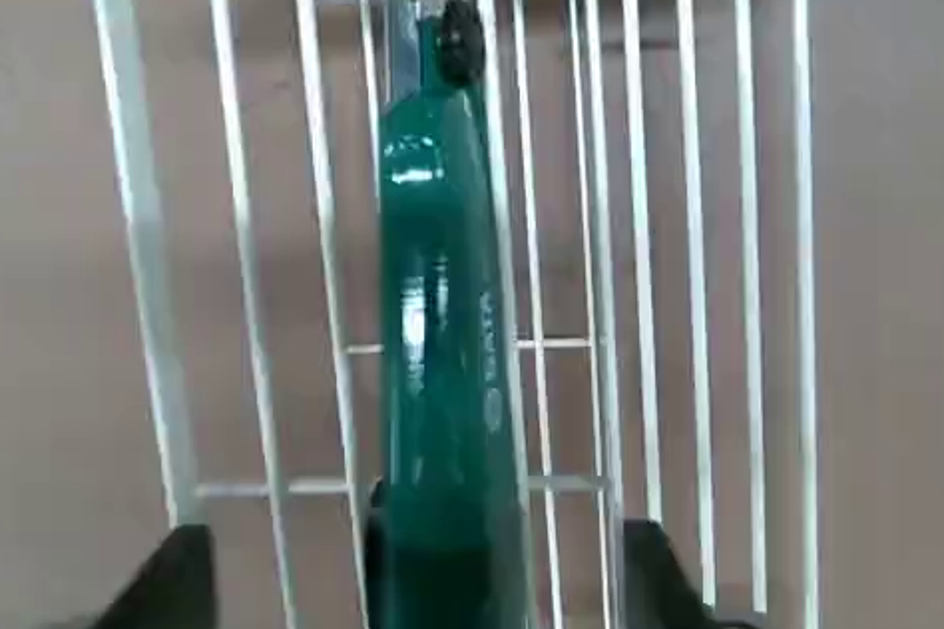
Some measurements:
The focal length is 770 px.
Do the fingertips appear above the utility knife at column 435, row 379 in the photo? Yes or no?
No

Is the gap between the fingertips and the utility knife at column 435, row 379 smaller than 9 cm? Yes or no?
Yes

